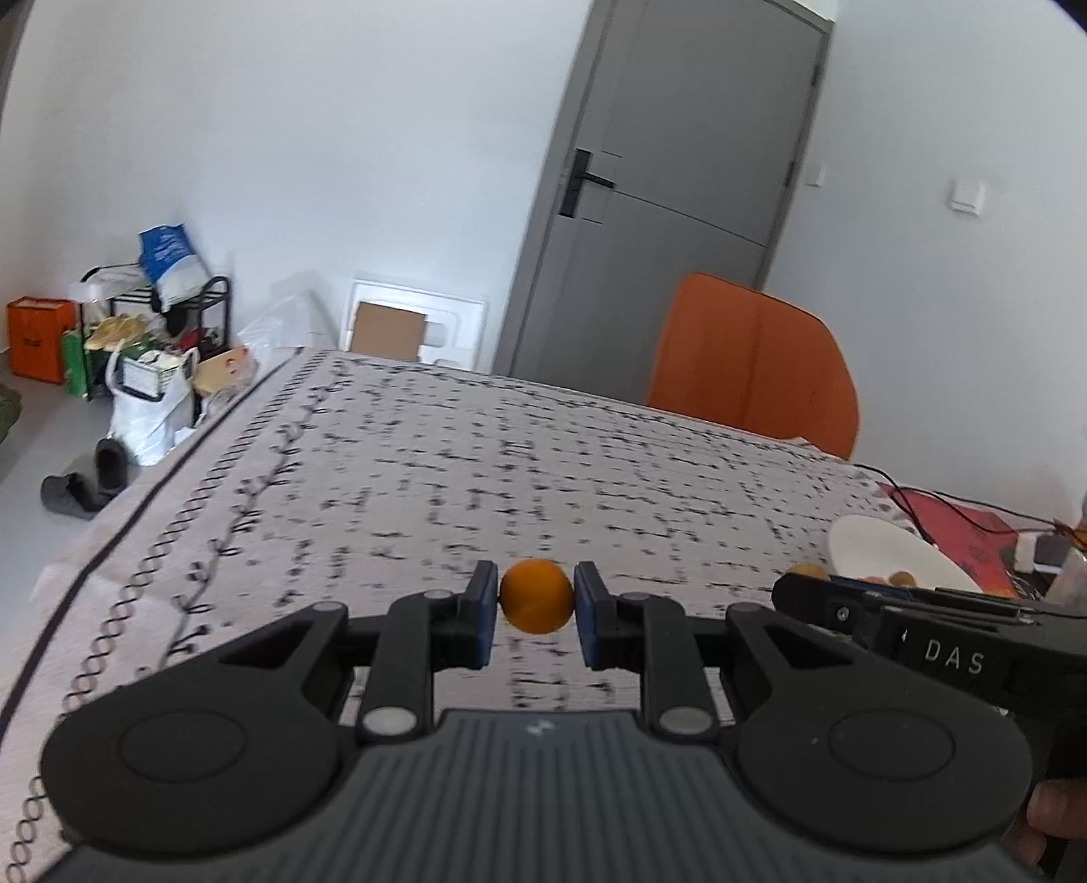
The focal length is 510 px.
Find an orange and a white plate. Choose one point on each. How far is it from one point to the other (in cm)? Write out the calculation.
Orange: at (537, 593), depth ≈ 13.2 cm
White plate: at (866, 547), depth ≈ 35.1 cm
Difference across the image ≈ 27.4 cm
Depth difference = 35.1 − 13.2 = 21.9 cm
Straight-line distance = √(difference across the image² + depth difference²) = √(27.4² + 21.9²) = 35.1 cm
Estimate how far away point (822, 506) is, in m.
0.448
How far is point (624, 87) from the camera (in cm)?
131.7
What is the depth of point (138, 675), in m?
0.144
